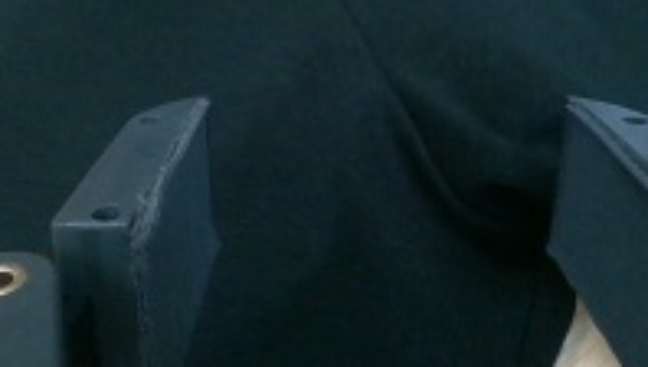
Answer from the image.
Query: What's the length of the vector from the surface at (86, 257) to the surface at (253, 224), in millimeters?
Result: 83
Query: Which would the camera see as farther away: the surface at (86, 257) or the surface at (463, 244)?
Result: surface at (463, 244)
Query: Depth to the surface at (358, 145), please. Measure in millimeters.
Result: 165
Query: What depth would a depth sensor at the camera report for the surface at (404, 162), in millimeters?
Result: 163
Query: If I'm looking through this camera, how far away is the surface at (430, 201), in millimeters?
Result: 161
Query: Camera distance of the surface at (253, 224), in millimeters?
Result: 161
